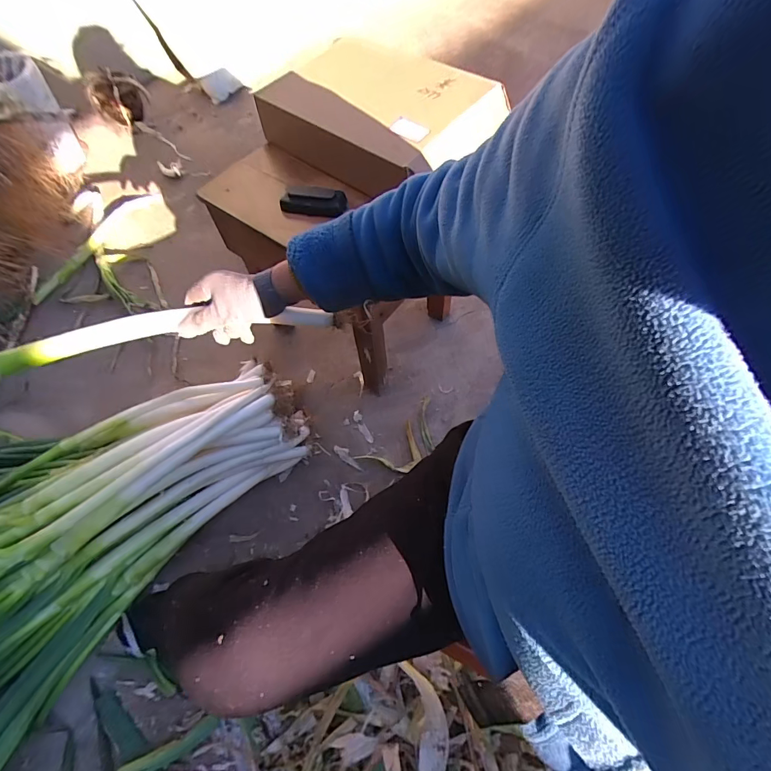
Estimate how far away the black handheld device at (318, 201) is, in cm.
69.5
